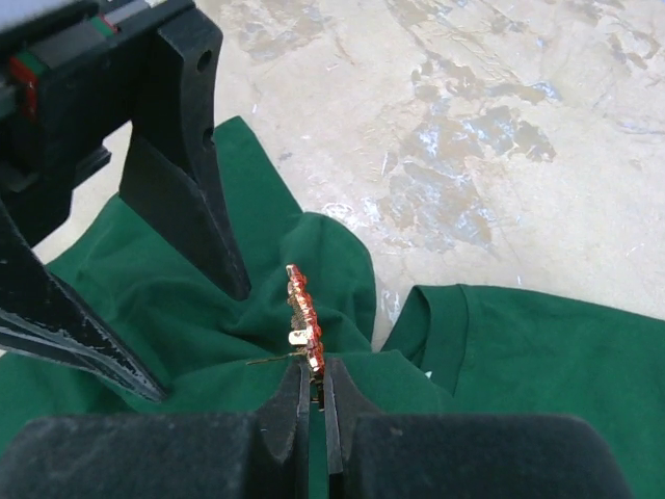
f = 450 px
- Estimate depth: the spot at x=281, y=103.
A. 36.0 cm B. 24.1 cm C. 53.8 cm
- A
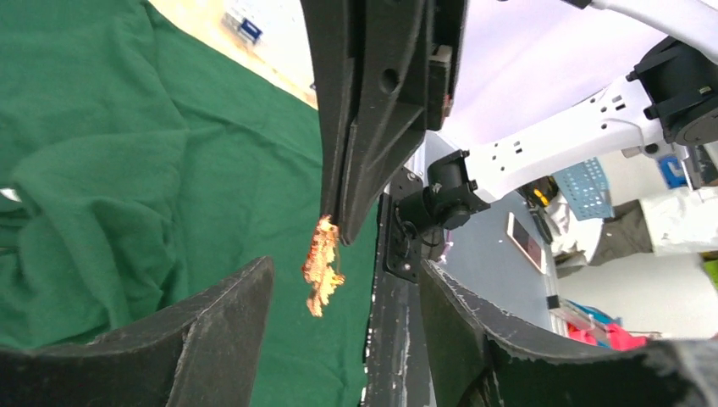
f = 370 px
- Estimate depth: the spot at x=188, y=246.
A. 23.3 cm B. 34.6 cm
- B
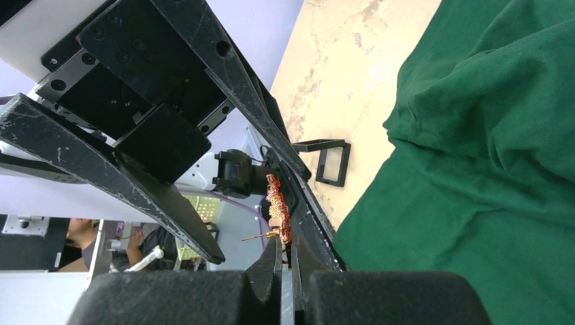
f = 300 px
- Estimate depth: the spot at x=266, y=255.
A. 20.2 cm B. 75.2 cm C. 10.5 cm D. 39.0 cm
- C
